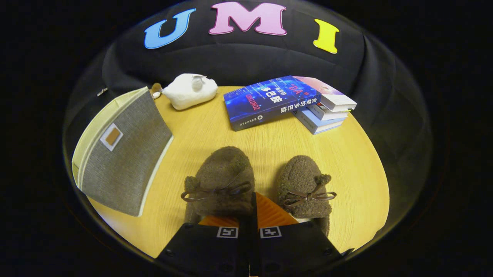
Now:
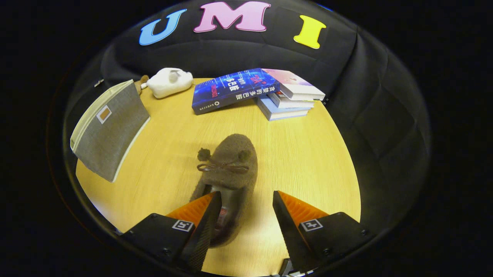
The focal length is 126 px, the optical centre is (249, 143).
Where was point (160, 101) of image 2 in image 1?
[181, 114]
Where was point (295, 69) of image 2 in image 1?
[319, 76]
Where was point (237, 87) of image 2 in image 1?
[279, 98]
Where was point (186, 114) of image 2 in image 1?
[221, 130]
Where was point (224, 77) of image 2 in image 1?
[257, 86]
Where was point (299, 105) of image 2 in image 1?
[337, 116]
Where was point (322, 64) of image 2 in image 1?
[341, 68]
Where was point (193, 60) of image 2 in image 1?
[211, 66]
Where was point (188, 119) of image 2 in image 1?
[225, 136]
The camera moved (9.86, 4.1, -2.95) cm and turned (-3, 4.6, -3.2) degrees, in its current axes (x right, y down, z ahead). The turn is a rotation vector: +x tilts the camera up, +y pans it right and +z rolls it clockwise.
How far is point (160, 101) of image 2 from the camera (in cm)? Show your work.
Match in image 1: (181, 114)
Lens distortion: too large to triangulate
Estimated depth ≈ 38.3 cm
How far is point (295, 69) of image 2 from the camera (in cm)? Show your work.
Match in image 1: (319, 76)
Lens distortion: too large to triangulate
Estimated depth ≈ 56.6 cm
